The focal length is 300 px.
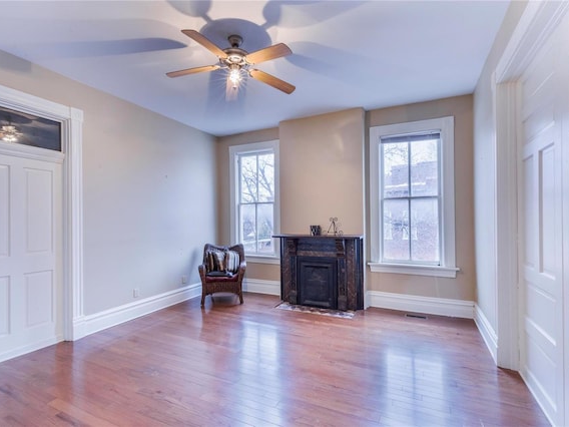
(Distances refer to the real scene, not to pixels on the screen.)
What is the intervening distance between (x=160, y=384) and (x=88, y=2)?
2.85 metres

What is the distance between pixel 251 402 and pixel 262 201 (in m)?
3.48

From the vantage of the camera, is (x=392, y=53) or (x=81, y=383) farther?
(x=392, y=53)

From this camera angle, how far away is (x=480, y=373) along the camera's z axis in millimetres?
2431

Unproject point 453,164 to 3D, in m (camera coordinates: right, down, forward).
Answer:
(2.15, -0.62, 3.87)

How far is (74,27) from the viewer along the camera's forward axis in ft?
7.76

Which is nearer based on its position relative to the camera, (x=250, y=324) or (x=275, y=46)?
(x=275, y=46)

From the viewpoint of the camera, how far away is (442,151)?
3938 millimetres

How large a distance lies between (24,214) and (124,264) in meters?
1.22

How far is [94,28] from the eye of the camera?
238cm

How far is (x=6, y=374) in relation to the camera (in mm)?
2463

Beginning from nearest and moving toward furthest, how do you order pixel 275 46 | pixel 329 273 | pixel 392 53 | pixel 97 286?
pixel 275 46 → pixel 392 53 → pixel 97 286 → pixel 329 273

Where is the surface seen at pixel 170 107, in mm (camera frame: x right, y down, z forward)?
(-1554, -1444, 4080)

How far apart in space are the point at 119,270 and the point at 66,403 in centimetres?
185

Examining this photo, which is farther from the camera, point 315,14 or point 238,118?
point 238,118

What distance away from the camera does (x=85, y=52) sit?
2.72m

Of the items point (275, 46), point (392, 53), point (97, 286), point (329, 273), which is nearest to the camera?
point (275, 46)

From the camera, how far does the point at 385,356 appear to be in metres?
2.76

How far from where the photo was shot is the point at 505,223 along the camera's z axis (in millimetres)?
2446

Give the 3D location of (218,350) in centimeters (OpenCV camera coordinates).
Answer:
(-64, 133, 291)

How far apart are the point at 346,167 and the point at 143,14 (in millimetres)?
2954

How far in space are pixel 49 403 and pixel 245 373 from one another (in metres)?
1.38

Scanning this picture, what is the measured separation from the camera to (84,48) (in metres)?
2.66
